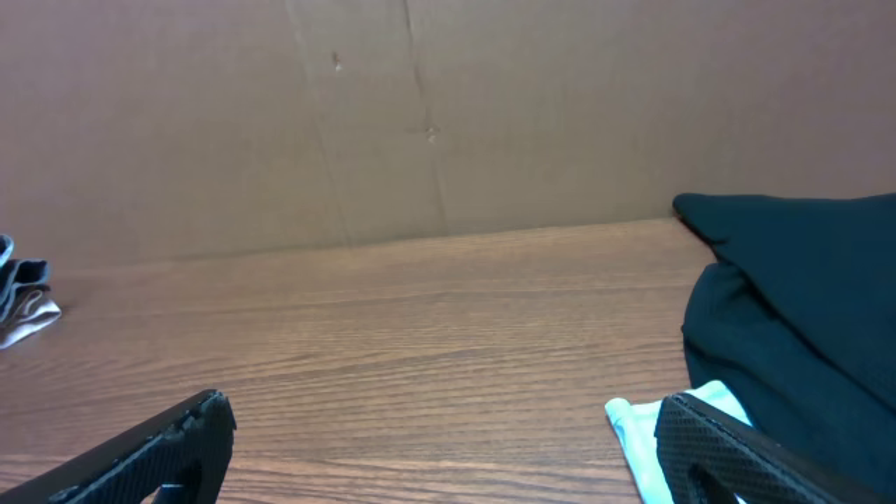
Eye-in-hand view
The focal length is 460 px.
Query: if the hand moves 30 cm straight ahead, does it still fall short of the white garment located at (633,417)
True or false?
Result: False.
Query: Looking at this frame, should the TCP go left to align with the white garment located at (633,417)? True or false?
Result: False.
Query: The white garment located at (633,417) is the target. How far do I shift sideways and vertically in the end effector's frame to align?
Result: Right by 12.7 cm / down by 15.9 cm.
